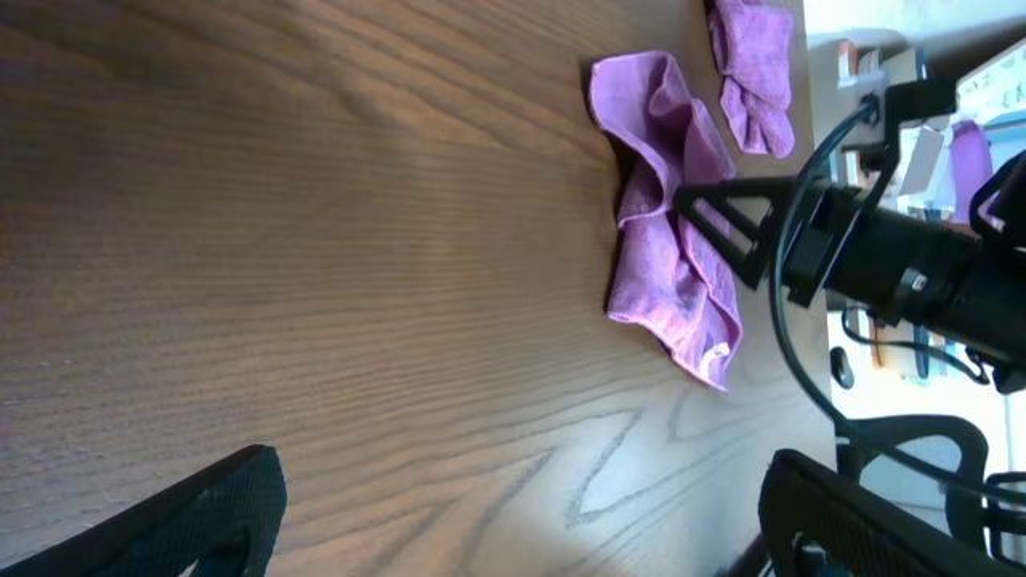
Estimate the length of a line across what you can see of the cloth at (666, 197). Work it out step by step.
True span ≈ 25.0 cm
Edge pixels: (654, 51), (681, 366)
Span in pixels = √((681 - 654)² + (366 - 51)²) = 316 px
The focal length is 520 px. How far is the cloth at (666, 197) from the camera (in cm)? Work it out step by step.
Depth = focal length × true span / span in pixels = 520 × 25.0 / 316 = 41.1 cm
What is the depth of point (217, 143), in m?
0.18
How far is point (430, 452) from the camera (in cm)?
24.9
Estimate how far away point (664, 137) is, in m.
0.41
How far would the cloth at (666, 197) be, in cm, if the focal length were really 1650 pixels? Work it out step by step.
Depth = focal length × true span / span in pixels = 1650 × 25.0 / 316 = 130.5 cm
